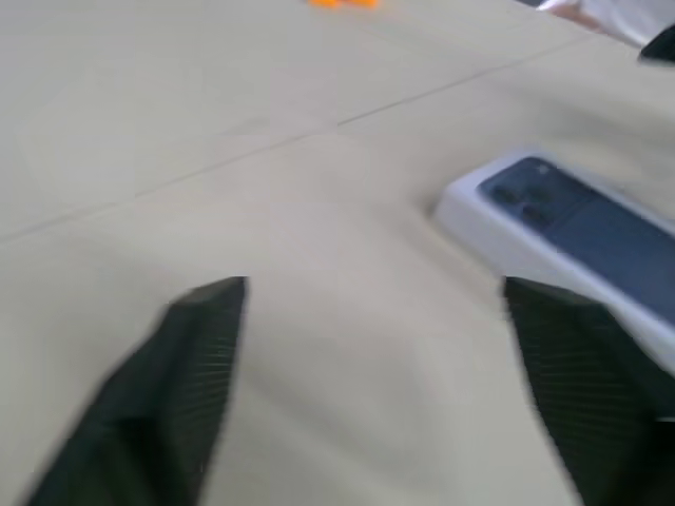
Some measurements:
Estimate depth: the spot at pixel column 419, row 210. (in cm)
It's roughly 23.4 cm from the lens.
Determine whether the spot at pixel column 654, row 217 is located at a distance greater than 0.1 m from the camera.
Yep
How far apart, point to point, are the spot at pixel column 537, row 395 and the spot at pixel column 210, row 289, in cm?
Close to 7.2 cm.
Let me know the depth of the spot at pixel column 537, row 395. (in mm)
I'd say 85 mm.
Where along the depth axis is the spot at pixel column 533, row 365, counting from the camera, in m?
Approximately 0.087 m.
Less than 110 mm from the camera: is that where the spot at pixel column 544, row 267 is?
Nope
